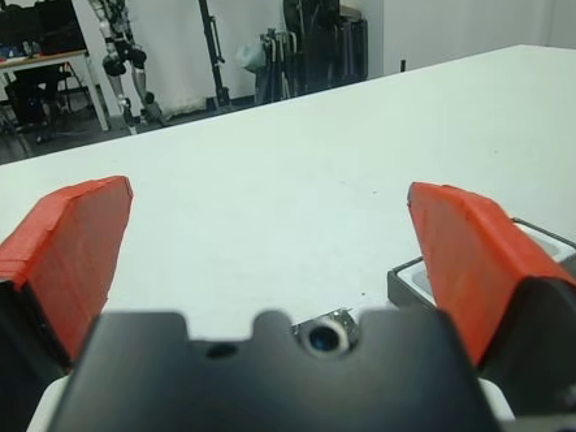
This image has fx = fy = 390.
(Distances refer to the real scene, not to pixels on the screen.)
- Can you measure point (x=295, y=290) to point (x=183, y=39)? A rough figure will do.
- 2.60 m
- Can you measure point (x=46, y=37) to point (x=200, y=227)? A rough figure will do.
- 2.97 m
- Can you measure point (x=222, y=207) to point (x=436, y=117)? A rough figure will do.
- 0.33 m
- Give me the range from the camera to point (x=183, y=39). A rough figure will do.
- 2.48 m
- Quick one: depth of point (x=200, y=227)? A rough figure will do.
- 0.33 m
- Depth reading at point (x=243, y=197)? A rough figure will do.
- 0.37 m
